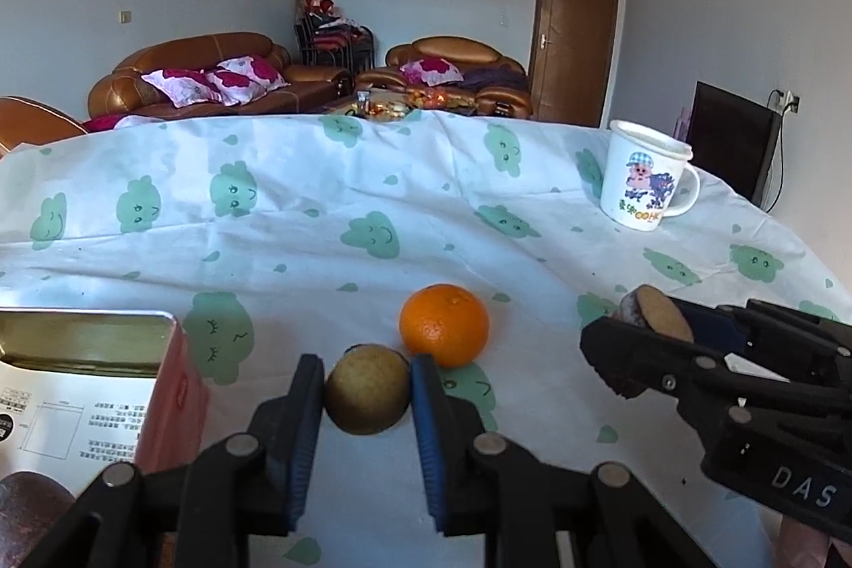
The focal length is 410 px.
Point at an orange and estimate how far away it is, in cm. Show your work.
Location: (443, 320)
Edge pixels: (404, 304), (485, 343)
Size in pixels = sqrt((485 - 404)**2 + (343 - 304)**2) = 90 px
Actual size ~ 4.6 cm
Distance = focal length * actual size / size in pixels = 410 * 4.6 / 90 = 21.0 cm
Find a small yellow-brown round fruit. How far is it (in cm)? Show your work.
Location: (369, 381)
Edge pixels: (367, 344), (367, 434)
Size in pixels = 434 - 344 = 90 px
Actual size ~ 2.6 cm
Distance = focal length * actual size / size in pixels = 410 * 2.6 / 90 = 11.8 cm
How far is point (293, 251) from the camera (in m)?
0.30
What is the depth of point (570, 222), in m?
0.36
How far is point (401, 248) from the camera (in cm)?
31.2
